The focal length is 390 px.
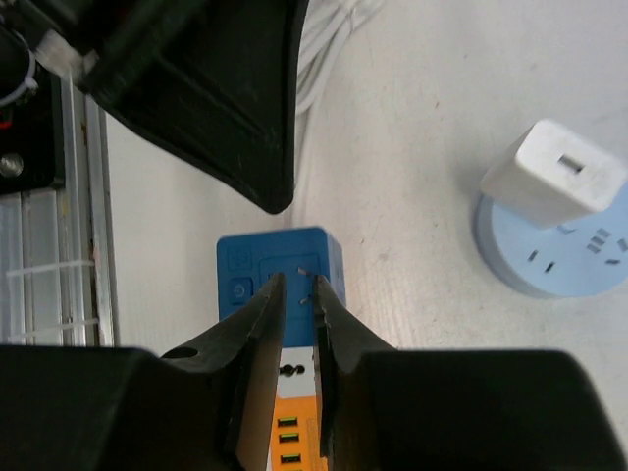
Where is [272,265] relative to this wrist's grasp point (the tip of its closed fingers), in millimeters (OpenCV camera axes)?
(-15, -4, 46)

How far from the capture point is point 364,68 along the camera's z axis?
30.7 centimetres

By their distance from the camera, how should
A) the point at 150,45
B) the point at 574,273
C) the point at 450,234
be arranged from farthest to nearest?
1. the point at 450,234
2. the point at 574,273
3. the point at 150,45

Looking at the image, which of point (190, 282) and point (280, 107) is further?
point (190, 282)

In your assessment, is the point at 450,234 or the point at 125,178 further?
the point at 125,178

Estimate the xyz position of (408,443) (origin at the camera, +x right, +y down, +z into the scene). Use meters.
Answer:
(0.007, 0.016, 0.030)

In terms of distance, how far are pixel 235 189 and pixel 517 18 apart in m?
0.294

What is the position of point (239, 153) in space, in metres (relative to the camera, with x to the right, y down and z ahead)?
(-0.027, -0.032, 0.142)

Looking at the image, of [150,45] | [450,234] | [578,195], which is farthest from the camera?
[450,234]

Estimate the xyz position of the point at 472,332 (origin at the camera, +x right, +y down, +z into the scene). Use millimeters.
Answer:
(113, 65, 272)

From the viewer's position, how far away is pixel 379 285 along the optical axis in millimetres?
281

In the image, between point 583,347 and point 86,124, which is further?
point 86,124

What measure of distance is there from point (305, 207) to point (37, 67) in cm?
24.8

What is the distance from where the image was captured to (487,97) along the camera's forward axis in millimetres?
297

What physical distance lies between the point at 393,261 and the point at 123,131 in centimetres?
23.9

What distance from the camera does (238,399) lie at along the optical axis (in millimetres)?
62

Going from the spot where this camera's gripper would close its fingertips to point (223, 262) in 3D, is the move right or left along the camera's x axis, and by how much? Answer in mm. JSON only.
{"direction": "left", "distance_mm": 41}

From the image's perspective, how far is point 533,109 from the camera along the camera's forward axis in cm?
29.4

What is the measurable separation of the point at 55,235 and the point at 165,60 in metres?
0.259

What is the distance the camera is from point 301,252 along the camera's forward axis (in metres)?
0.194

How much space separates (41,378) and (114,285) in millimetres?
293

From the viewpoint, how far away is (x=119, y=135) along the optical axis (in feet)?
1.017

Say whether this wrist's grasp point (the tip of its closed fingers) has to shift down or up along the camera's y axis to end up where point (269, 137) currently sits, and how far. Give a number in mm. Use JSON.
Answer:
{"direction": "up", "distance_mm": 54}

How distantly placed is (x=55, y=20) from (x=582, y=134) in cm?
33.2

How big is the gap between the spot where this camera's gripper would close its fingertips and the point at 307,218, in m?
0.146

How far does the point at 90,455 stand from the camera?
29 millimetres

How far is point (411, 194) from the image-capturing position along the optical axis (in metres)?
0.289
